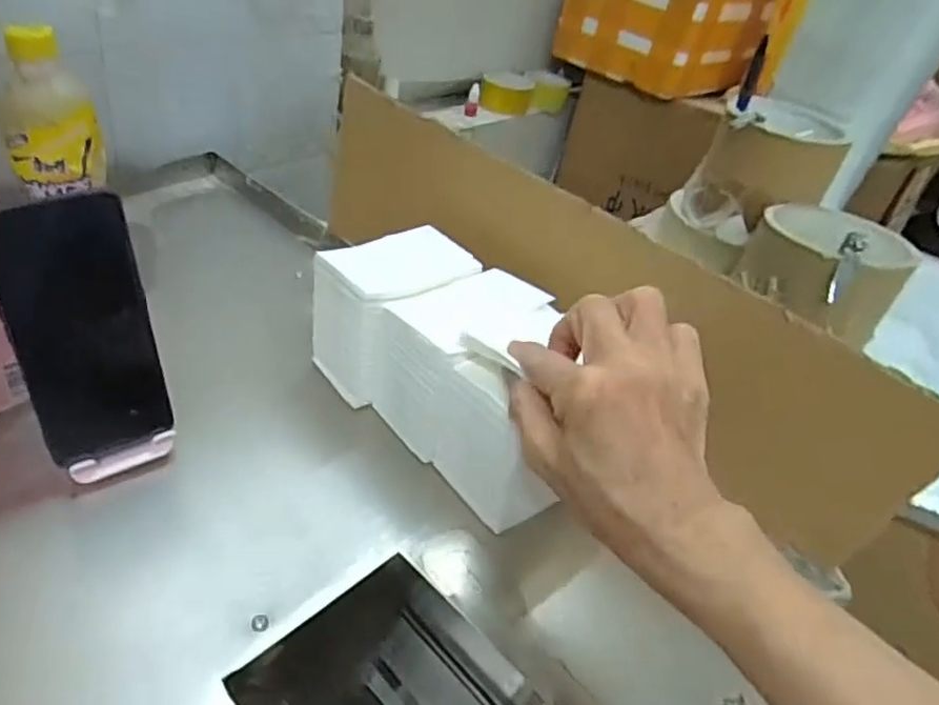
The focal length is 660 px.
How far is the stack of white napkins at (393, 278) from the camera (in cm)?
50.4
